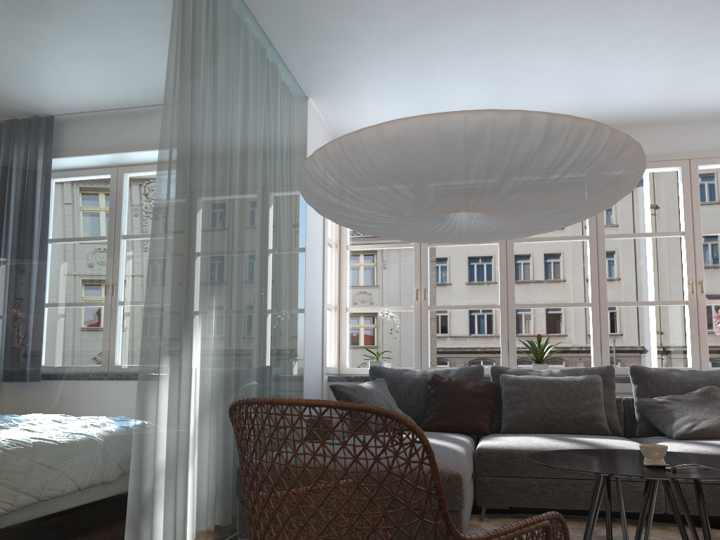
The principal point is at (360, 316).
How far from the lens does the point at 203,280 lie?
2808mm

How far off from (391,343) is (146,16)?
2390 inches

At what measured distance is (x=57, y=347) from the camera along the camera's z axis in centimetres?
186

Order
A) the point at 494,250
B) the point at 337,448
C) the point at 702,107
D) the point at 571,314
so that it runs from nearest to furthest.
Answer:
the point at 337,448
the point at 702,107
the point at 571,314
the point at 494,250

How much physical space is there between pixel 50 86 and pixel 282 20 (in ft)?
6.52

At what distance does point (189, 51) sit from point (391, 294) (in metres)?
60.7

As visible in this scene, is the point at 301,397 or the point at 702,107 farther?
the point at 702,107

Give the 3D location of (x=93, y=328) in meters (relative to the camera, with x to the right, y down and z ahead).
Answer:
(-0.87, 0.04, 2.03)

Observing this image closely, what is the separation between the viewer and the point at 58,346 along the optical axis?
187 centimetres

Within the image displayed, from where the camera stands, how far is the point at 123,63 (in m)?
2.22

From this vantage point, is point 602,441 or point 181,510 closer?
point 181,510

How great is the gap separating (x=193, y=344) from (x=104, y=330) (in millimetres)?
636

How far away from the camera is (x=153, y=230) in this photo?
94.6 inches

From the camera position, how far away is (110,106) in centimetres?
215

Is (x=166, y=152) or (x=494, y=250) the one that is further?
(x=494, y=250)

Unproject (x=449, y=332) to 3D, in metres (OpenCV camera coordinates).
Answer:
(8.88, 1.60, 61.59)

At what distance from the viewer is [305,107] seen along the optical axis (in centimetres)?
440

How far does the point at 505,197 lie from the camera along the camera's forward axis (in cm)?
236

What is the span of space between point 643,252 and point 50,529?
190 ft

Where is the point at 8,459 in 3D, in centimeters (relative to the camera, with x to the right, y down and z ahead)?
(-94, 38, 167)

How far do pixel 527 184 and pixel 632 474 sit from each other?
1.05 meters

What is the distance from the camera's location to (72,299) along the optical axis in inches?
76.1

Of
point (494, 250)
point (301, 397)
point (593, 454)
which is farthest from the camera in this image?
point (494, 250)
